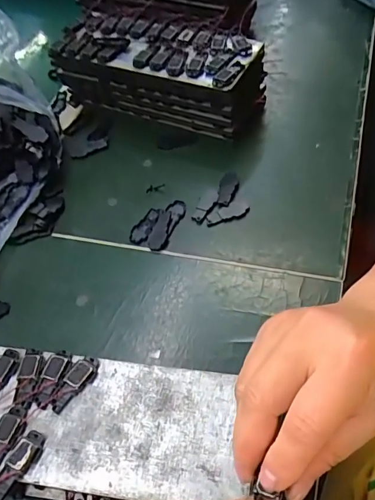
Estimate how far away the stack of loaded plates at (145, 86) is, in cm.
42.5
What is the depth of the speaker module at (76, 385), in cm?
26.5
